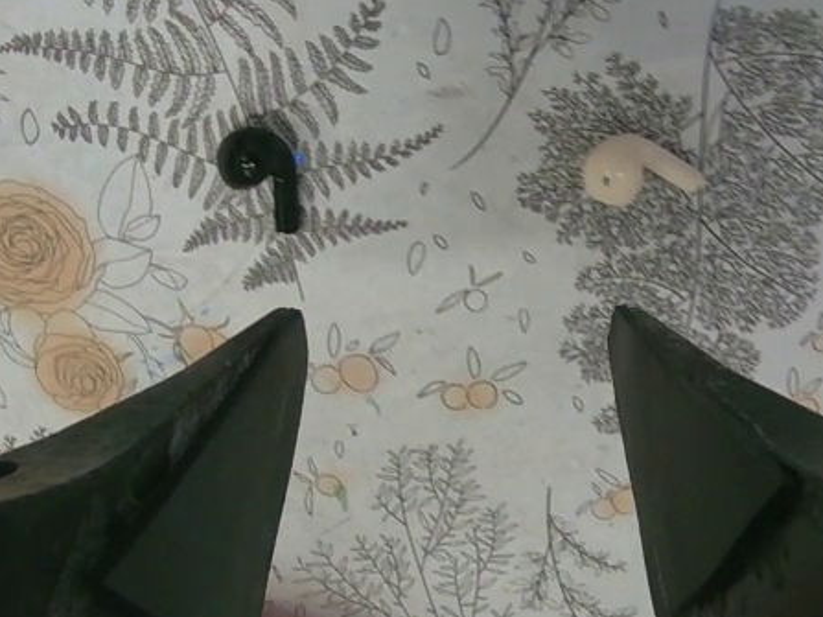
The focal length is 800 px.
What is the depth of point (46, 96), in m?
0.201
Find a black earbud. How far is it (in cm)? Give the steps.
Position in the image: (255, 157)
Edge pixels: (228, 135), (298, 203)
Size in pixels = sqrt((298 - 228)^2 + (203 - 135)^2) = 98 px
Physical size: about 2.5 cm
Depth = focal length * physical size / size in pixels = 800 * 2.5 / 98 = 20.4 cm
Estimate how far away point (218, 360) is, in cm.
11.2
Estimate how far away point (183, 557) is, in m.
0.084
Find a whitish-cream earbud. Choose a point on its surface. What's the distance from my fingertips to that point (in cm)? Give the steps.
Where the fingertips would meet: at (456, 324), depth: about 14.9 cm
Whitish-cream earbud: at (623, 153), depth: about 19.9 cm
Ahead = object depth - fingertip depth = 19.9 - 14.9 = 5.0 cm
Right of the fingertips: about 4.1 cm
Down from the fingertips: about -3.6 cm
Total distance = sqrt(ahead^2 + right^2 + down^2) = sqrt(5.0^2 + 4.1^2 + (-3.6)^2) = 7.4 cm
